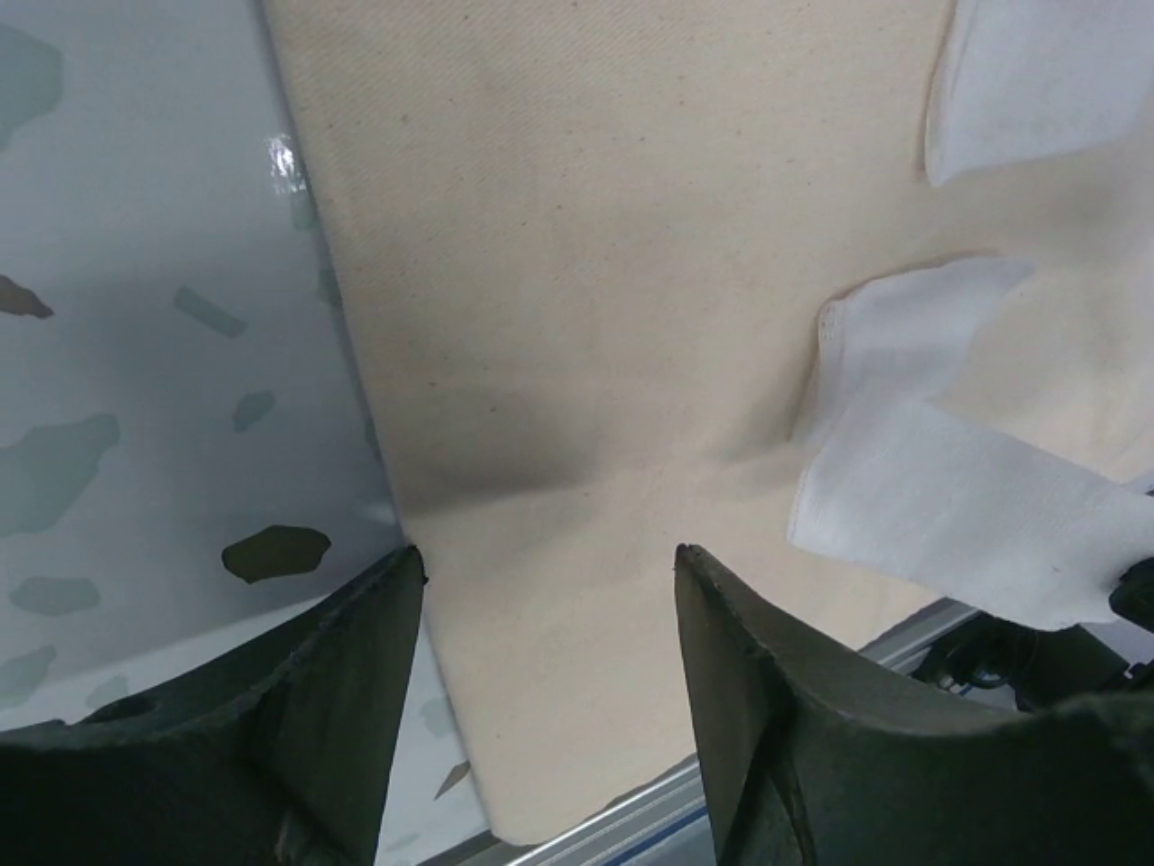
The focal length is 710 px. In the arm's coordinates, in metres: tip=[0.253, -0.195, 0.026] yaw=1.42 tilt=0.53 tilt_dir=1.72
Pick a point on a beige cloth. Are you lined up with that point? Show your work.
Beige cloth: pixel (599, 208)
Going straight down, the gripper lands at: (518, 509)
Gap right in the picture: about 0.018 m
Gap up in the picture: about 0.066 m
Picture right, in the arm's axes = (cos(yaw), sin(yaw)) = (cos(1.42), sin(1.42)) = (0.150, 0.989)
Picture up, in the arm's axes = (-sin(yaw), cos(yaw)) = (-0.989, 0.150)
Move = gap right * picture right + gap up * picture up = 0.018 * (0.150, 0.989) + 0.066 * (-0.989, 0.150) = (-0.063, 0.028) m
Goal = tip + move = (0.253, -0.195) + (-0.063, 0.028) = (0.190, -0.167) m
Distance to move = sqrt((-0.063)^2 + 0.028^2) = 0.069 m
Lined up (within 0.02 m)? 0.069 >= 0.02, so no
